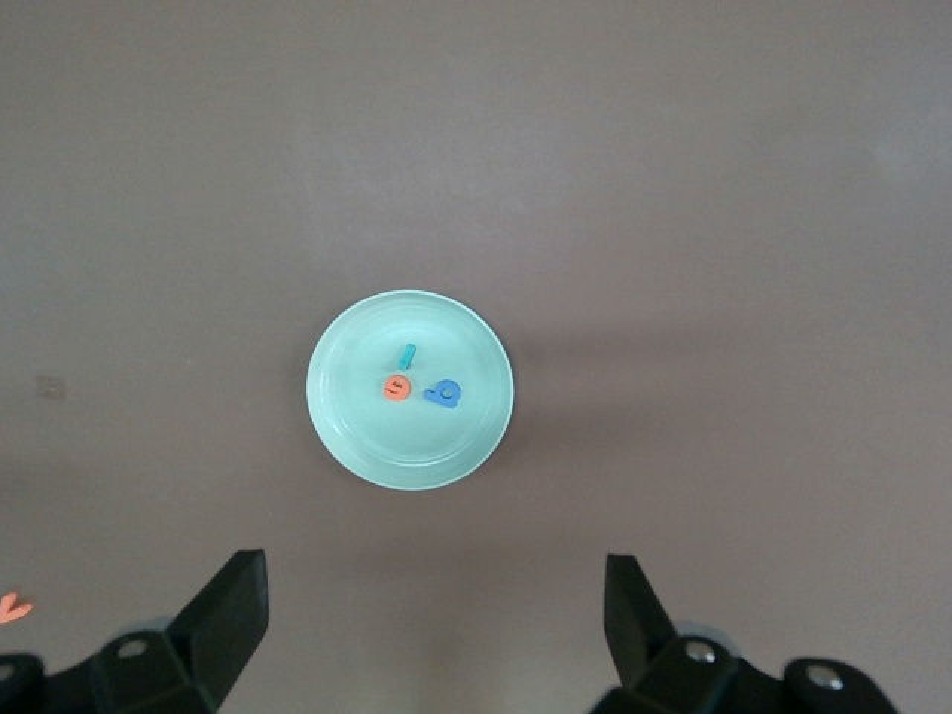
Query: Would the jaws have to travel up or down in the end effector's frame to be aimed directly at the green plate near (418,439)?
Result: Move down.
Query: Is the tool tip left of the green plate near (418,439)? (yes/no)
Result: no
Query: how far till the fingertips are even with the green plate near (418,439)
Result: Estimated 16.3 inches.
